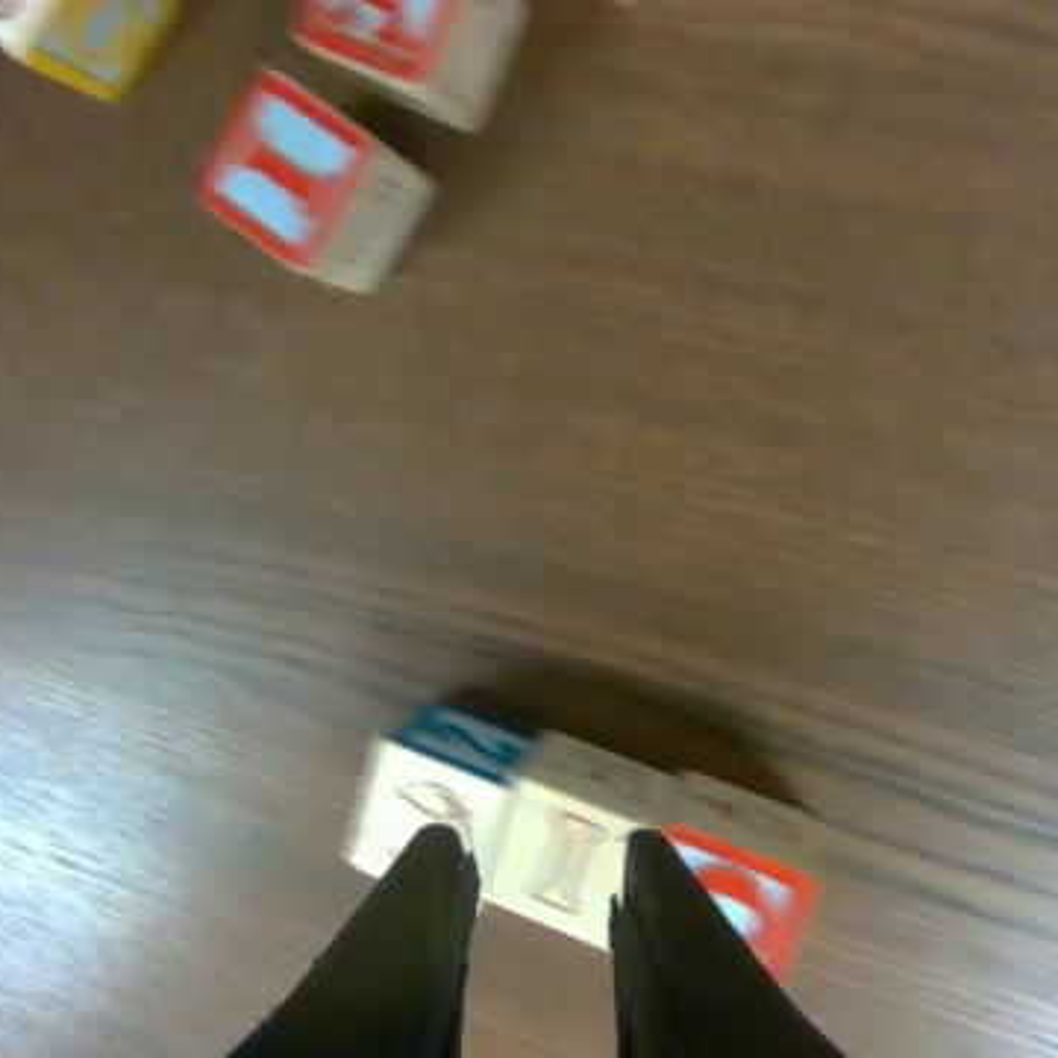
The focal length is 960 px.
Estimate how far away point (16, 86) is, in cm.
24.2
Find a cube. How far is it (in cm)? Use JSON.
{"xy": [304, 180], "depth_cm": 19.2}
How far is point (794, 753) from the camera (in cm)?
20.6
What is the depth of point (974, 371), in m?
0.19
